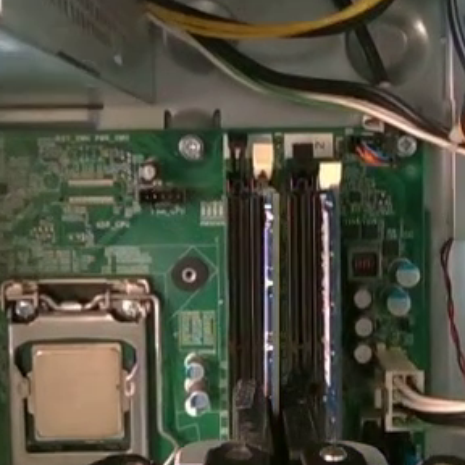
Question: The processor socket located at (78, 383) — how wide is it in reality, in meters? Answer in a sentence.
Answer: The true width of the processor socket located at (78, 383) is 0.03 m.

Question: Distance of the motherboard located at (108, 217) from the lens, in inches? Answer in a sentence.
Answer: Seen from the camera, the motherboard located at (108, 217) lies at a depth of 9 in.

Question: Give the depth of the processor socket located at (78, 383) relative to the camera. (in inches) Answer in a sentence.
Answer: Measured from the camera, the processor socket located at (78, 383) is 8 in away.

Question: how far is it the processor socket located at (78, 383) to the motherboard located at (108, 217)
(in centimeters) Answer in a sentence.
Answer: In the real scene, the processor socket located at (78, 383) and the motherboard located at (108, 217) are separated by 6 cm, point to point.

